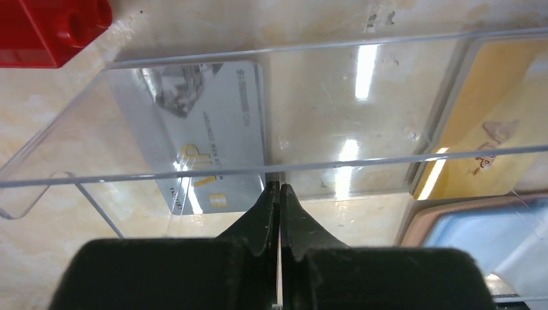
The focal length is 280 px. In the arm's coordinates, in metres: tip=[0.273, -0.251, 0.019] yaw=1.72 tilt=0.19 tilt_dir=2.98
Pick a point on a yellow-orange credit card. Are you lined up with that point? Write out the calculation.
Yellow-orange credit card: pixel (495, 112)
Where the gripper would land: (277, 182)
Gap right in the picture: about 0.101 m
Gap up in the picture: about 0.044 m
Picture right, in the arm's axes = (cos(yaw), sin(yaw)) = (cos(1.72), sin(1.72)) = (-0.149, 0.989)
Picture up, in the arm's axes = (-sin(yaw), cos(yaw)) = (-0.989, -0.149)
Move = gap right * picture right + gap up * picture up = 0.101 * (-0.149, 0.989) + 0.044 * (-0.989, -0.149) = (-0.059, 0.093) m
New position = tip + move = (0.273, -0.251) + (-0.059, 0.093) = (0.214, -0.158) m
Distance to move = sqrt((-0.059)^2 + 0.093^2) = 0.110 m
Lined up (within 0.02 m)? 0.110 >= 0.02, so no
